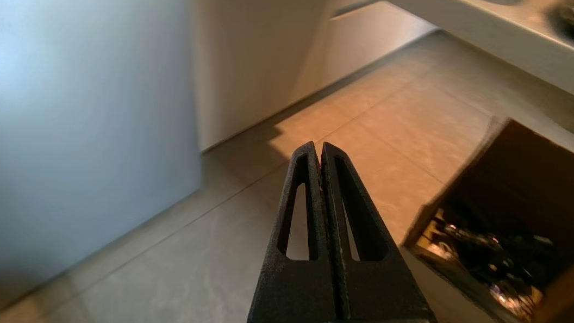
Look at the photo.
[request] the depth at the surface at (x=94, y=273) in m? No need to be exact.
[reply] 1.0 m
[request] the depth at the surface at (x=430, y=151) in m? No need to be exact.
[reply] 1.4 m
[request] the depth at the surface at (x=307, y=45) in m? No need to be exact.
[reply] 1.2 m
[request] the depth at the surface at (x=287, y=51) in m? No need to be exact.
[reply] 1.2 m
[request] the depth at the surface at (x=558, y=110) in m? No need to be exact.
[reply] 1.7 m
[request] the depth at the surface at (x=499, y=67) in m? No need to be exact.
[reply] 1.9 m
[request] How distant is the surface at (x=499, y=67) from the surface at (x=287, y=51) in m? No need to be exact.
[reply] 1.4 m
